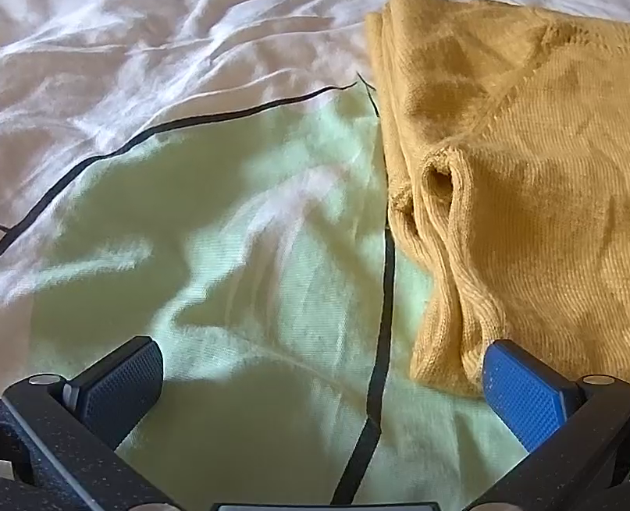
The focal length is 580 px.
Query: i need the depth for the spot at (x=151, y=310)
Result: 17.5 centimetres
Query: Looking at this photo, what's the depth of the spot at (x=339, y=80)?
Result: 28.0 centimetres
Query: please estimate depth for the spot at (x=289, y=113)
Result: 26.0 centimetres
